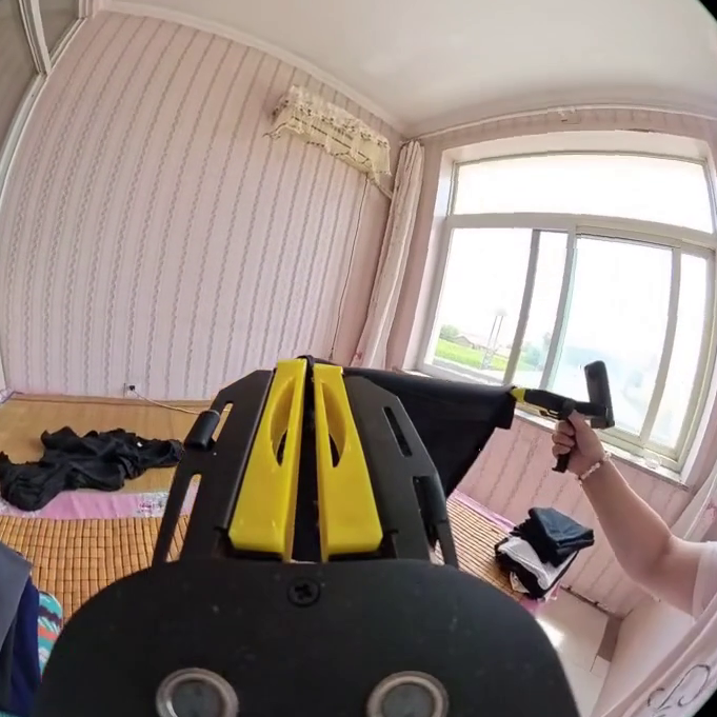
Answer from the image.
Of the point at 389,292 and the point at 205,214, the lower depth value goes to the point at 205,214.
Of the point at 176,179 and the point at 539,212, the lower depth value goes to the point at 176,179.
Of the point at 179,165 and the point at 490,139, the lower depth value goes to the point at 179,165.
